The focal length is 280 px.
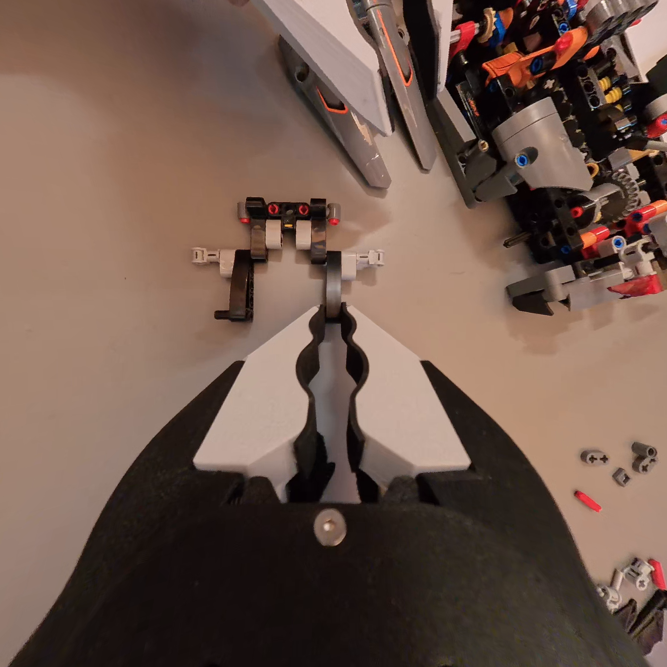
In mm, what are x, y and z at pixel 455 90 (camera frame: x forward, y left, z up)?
(165, -72, 143)

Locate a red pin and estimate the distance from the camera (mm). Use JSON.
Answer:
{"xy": [588, 502], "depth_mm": 166}

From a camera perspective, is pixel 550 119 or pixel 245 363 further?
pixel 550 119

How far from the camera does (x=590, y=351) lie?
0.576 ft

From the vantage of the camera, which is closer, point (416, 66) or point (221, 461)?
point (221, 461)

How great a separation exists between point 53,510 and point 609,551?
0.32 metres

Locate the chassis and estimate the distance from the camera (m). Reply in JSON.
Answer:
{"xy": [559, 144], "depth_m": 0.126}

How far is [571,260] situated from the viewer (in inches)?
6.45

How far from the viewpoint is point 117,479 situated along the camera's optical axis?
0.15 metres

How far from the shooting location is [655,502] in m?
0.17

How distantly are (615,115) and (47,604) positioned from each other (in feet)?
1.22

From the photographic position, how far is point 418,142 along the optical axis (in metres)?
0.16

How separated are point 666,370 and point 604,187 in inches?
4.91

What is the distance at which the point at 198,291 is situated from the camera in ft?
0.51

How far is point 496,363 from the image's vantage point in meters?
0.17

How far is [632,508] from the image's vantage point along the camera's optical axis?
0.17 m

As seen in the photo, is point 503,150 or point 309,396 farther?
point 503,150

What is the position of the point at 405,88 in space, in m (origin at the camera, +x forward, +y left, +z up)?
(0.159, -0.041, 0.139)

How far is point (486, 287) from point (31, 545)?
28.1cm
